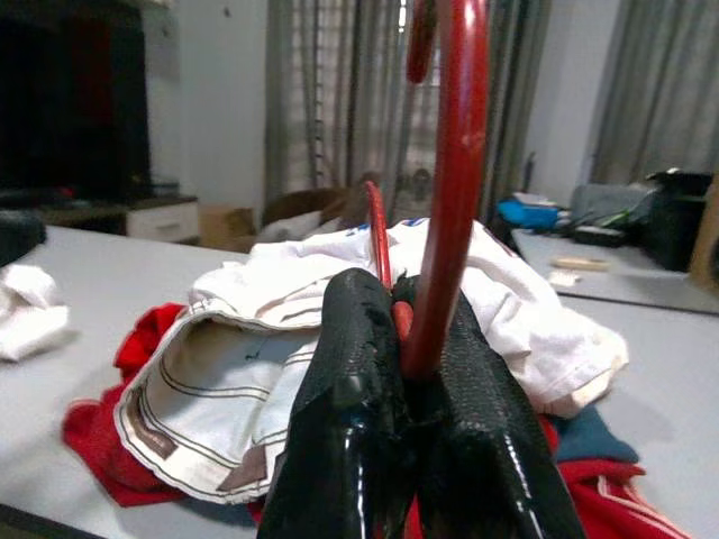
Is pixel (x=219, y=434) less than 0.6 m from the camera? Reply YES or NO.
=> YES.
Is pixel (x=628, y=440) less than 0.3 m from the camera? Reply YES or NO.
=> NO.
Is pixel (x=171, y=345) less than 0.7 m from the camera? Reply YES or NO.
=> YES.
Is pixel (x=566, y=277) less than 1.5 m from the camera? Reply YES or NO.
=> YES.
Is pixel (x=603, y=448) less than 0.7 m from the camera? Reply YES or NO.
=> YES.
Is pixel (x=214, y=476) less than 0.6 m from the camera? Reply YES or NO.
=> YES.
